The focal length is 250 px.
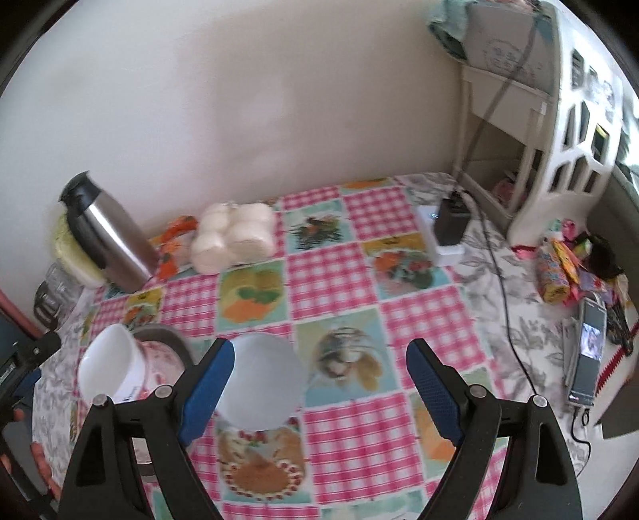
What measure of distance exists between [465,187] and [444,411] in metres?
0.56

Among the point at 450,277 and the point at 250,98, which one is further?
the point at 250,98

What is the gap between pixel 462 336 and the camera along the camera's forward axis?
0.28 meters

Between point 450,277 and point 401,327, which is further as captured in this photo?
point 450,277

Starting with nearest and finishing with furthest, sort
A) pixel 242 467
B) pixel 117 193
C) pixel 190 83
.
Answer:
pixel 242 467 < pixel 190 83 < pixel 117 193

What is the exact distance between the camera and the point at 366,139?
46.8 cm

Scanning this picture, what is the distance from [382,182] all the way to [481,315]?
334 millimetres

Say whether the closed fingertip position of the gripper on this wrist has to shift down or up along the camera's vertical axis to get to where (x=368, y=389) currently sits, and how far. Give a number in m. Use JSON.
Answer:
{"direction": "down", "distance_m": 0.099}

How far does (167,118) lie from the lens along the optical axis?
0.35 meters

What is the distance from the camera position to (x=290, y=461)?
8.68 inches

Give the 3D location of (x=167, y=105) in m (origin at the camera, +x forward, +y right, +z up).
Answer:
(0.323, -0.296, 0.331)

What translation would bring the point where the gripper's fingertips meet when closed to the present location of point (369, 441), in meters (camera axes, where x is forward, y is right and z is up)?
(0.095, 0.056, -0.150)

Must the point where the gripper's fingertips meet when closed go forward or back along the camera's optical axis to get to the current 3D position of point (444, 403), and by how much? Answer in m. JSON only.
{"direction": "back", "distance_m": 0.060}

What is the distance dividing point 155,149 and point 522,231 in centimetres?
74.4

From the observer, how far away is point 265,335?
0.27 meters

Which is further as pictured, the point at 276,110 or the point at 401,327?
the point at 276,110

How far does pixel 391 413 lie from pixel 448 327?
136 mm

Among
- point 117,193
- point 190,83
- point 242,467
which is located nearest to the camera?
point 242,467

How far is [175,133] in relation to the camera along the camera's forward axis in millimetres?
375

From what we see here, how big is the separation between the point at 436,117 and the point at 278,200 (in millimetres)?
417

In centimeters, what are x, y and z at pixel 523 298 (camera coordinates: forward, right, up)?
(28.6, 32.3, -3.7)

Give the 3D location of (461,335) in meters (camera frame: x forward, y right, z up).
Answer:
(0.278, 0.189, -0.080)

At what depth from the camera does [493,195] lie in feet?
1.55

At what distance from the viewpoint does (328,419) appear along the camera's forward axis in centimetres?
24.8

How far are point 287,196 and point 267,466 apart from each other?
492mm

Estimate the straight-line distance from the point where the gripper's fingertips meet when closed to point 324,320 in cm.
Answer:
19.8

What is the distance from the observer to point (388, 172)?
53.6 centimetres
